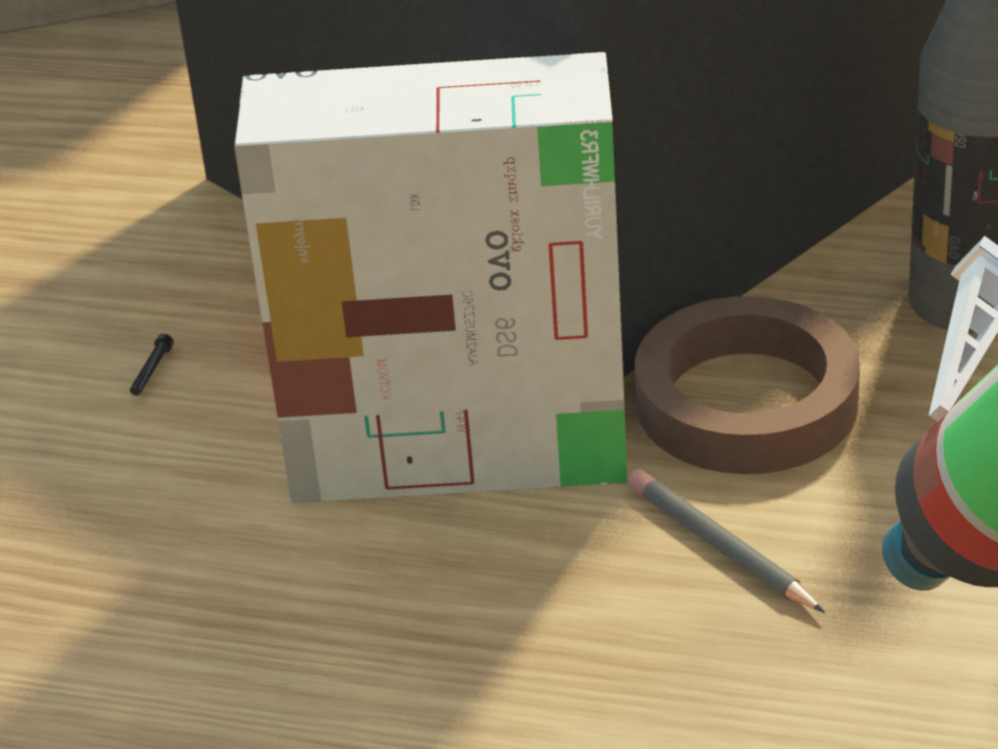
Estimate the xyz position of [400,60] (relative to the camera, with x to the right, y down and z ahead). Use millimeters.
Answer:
(-47, -150, 1141)

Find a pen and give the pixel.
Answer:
(721, 538)

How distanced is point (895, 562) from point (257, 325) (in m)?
0.414

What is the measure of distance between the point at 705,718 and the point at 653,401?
7.20 inches

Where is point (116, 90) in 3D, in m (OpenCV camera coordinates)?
(-0.228, -0.169, 1.419)

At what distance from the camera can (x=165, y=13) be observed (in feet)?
4.882

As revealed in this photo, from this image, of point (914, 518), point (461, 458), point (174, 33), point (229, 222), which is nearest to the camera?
point (914, 518)

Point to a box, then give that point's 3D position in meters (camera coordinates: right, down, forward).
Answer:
(437, 275), at (-0.026, -0.043, 1.033)

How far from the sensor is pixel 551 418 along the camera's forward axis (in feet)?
3.555

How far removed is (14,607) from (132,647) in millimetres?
64

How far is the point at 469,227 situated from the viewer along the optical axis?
101.8 cm

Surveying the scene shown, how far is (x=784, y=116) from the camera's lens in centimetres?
117.8

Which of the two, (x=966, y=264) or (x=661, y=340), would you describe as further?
(x=661, y=340)

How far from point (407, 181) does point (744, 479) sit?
225 millimetres

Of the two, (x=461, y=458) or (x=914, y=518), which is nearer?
(x=914, y=518)

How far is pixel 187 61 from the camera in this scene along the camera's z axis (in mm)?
1288

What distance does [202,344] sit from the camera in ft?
3.985

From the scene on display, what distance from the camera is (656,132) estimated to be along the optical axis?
1.107 meters

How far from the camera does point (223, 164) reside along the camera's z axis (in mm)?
1314
